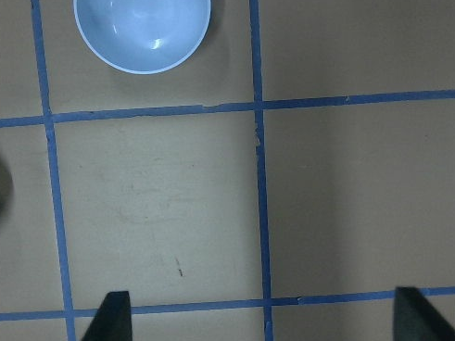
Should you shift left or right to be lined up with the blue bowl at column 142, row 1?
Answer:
Hmm, left.
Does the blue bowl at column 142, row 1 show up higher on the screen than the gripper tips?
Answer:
Yes.
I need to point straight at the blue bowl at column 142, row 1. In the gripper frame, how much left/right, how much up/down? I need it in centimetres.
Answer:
You'd move 10.6 cm to the left and 17.7 cm up.
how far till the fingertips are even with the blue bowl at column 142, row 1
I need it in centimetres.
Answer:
32.7 cm more.
